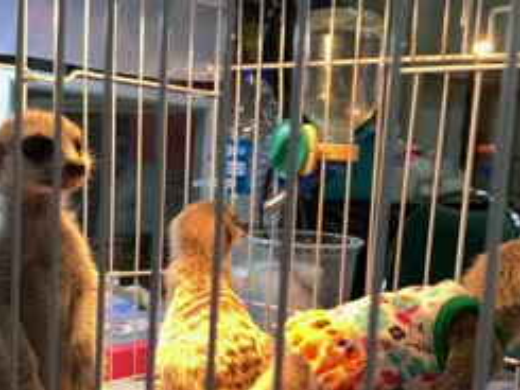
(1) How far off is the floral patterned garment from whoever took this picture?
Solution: 109.1 cm
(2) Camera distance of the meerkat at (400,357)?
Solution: 109.3 cm
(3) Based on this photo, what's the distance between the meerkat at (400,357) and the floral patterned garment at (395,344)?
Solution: 1.1 cm
